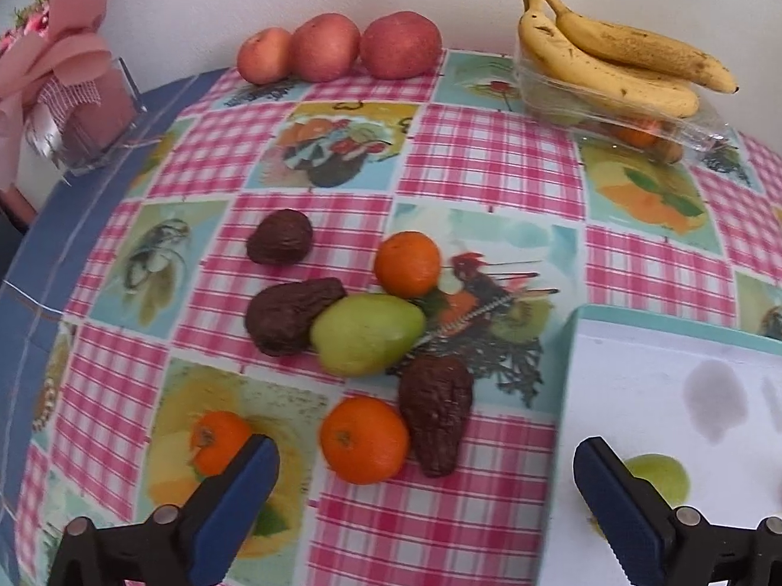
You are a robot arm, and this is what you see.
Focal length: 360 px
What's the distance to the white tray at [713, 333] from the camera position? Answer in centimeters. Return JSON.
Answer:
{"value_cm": 15.0}
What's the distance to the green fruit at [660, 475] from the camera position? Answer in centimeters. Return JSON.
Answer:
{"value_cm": 11.7}
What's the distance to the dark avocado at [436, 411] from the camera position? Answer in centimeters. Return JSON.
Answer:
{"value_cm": 14.2}
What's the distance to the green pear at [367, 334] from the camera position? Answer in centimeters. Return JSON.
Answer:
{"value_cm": 15.0}
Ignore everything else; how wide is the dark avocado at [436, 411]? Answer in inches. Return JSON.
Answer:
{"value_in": 1.2}
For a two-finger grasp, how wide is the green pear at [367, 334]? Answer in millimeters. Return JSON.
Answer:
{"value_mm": 46}
